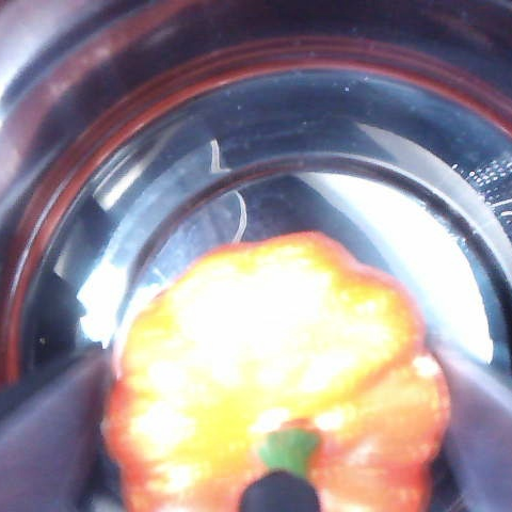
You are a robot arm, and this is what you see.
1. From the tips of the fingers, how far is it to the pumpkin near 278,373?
3.1 centimetres
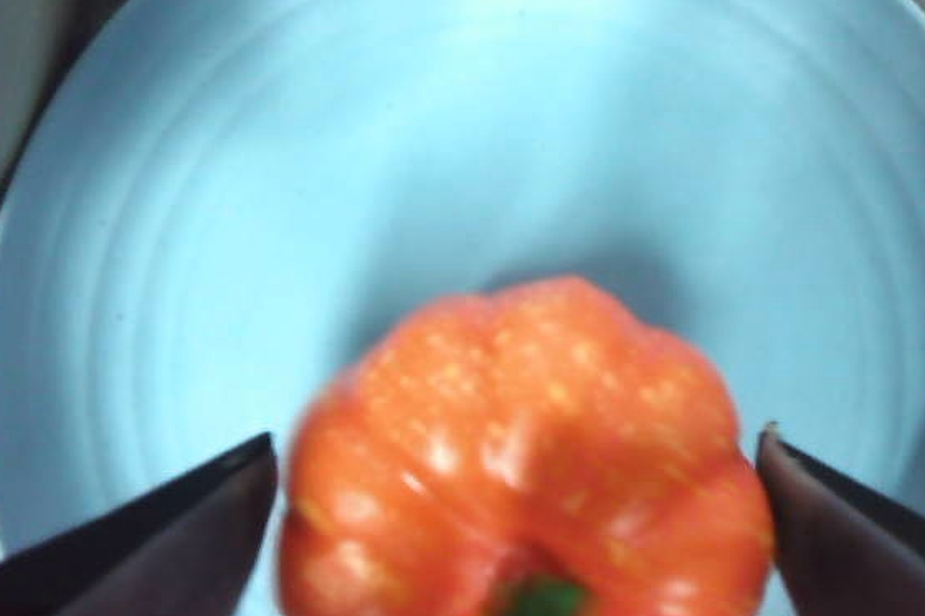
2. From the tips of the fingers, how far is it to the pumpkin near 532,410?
2.9 centimetres
